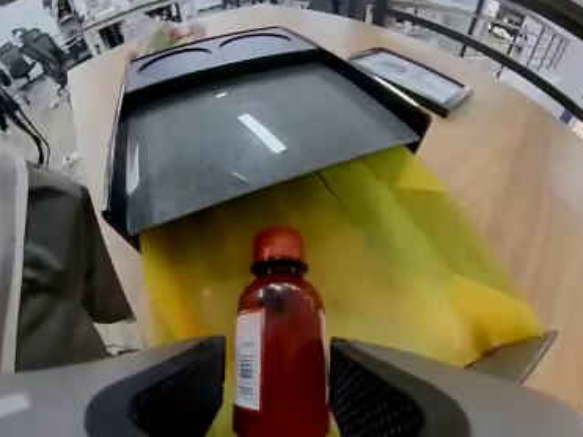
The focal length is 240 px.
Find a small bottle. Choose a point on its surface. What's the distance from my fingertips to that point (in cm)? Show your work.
Where the fingertips would meet: pixel (259, 338), depth ~ 10.7 cm
Small bottle: pixel (278, 359), depth ~ 8.7 cm
Forward = object depth - fingertip depth = 8.7 - 10.7 = -2.0 cm
Right of the fingertips ~ 0.9 cm
Down from the fingertips ~ -0.1 cm
Total distance = sqrt(forward**2 + right**2 + down**2) = sqrt((-2.0)**2 + 0.9**2 + (-0.1)**2) = 2.2 cm
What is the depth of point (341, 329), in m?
0.14
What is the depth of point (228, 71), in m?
0.20
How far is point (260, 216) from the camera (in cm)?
18.9
